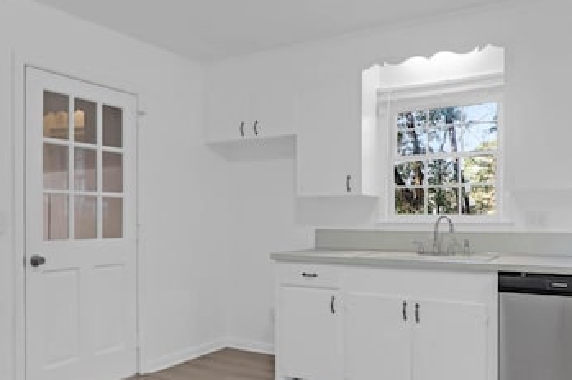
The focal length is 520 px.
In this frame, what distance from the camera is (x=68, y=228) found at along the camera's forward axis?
351 centimetres

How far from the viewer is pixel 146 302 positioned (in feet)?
13.1

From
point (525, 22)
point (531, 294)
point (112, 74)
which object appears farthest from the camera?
point (112, 74)

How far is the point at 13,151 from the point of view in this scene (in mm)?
3233

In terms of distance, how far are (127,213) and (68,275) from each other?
627mm

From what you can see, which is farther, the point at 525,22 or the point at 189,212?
the point at 189,212

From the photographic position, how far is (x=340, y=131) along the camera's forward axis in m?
3.83

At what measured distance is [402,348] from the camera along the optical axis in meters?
3.11

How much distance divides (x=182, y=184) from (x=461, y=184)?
223 cm

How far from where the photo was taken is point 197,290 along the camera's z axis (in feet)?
14.7

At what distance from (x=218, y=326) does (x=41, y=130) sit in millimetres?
2237

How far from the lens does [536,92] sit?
310 centimetres

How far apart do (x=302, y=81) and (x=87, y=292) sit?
219 centimetres

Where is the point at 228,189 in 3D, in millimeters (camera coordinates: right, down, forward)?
(-514, 2, 4812)

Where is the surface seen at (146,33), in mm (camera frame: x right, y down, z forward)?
(-1007, -1135, 3951)

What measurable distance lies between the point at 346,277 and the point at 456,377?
91 centimetres

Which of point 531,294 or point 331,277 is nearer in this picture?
point 531,294

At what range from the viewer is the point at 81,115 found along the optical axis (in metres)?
3.67

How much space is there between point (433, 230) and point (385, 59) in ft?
4.16

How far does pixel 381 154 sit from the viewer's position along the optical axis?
13.2 ft

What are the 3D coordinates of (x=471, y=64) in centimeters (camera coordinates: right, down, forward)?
(131, -88, 365)

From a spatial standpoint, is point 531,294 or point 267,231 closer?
point 531,294

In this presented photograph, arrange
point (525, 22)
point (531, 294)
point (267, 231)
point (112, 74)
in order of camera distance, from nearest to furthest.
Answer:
point (531, 294)
point (525, 22)
point (112, 74)
point (267, 231)
